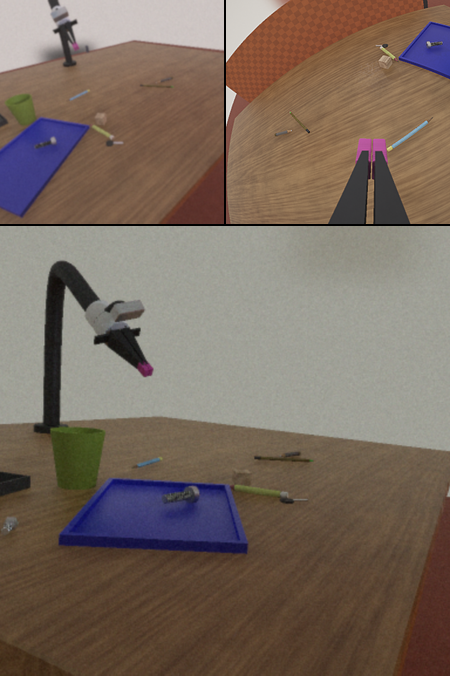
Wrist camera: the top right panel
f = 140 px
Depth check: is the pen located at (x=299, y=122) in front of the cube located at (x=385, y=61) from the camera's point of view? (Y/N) N
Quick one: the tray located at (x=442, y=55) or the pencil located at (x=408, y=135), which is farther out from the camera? the tray
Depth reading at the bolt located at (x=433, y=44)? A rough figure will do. 30 centimeters
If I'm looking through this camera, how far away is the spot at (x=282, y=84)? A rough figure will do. 62 centimeters
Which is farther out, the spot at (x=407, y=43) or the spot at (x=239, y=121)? the spot at (x=239, y=121)
